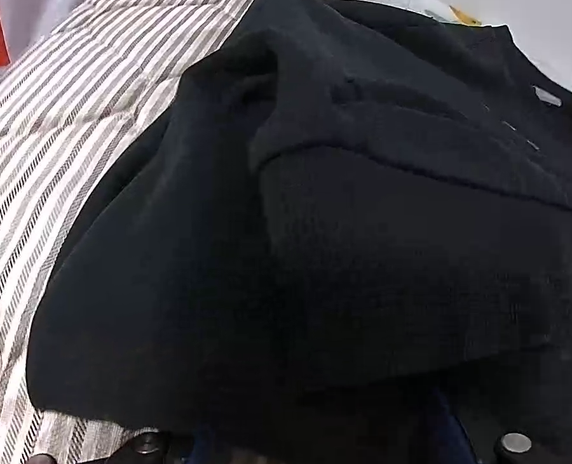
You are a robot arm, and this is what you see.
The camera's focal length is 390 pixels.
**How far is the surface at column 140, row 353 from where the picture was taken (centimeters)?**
roughly 9 cm

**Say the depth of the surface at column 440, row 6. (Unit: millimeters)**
roughly 327 mm

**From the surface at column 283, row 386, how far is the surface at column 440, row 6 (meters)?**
roughly 0.39 m

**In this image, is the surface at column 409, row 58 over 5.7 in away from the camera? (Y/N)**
Y

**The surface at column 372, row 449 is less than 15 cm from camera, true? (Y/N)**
Y

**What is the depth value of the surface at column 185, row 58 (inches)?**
roughly 8 in

